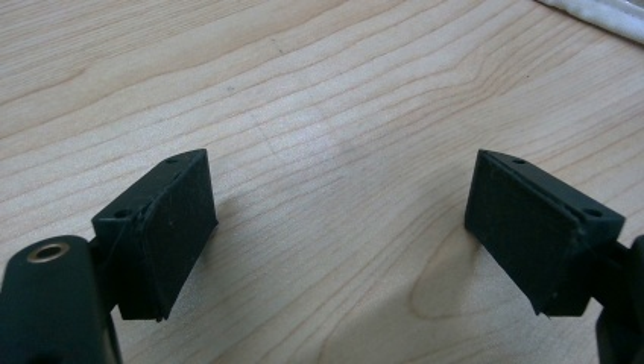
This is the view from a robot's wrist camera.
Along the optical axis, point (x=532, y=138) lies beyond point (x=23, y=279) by 61 millimeters.
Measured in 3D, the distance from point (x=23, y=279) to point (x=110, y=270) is 12 millimeters.
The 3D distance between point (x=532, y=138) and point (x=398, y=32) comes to 64 millimeters.
